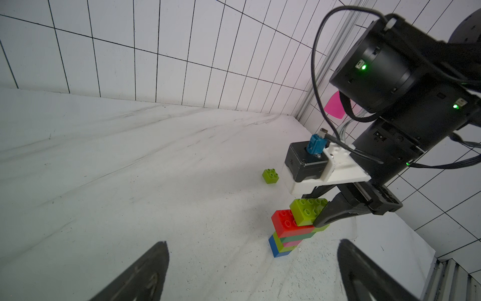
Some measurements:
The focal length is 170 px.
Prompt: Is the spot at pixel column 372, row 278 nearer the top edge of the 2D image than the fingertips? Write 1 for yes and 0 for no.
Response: 0

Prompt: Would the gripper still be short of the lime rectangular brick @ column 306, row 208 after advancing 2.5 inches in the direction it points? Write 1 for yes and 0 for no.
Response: 1

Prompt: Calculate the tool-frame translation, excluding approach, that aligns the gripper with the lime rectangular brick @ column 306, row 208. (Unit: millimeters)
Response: right: 85 millimeters and down: 96 millimeters

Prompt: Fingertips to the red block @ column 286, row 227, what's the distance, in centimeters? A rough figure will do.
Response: 17 centimeters

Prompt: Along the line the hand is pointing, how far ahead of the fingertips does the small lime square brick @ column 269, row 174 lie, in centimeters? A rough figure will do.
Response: 30 centimeters

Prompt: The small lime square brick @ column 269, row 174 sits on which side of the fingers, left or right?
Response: right

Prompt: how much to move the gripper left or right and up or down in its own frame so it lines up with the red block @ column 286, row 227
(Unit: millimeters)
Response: right: 54 millimeters and down: 115 millimeters

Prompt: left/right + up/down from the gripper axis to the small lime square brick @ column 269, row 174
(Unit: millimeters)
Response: right: 53 millimeters and down: 157 millimeters

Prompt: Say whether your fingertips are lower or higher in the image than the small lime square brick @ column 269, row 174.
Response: lower

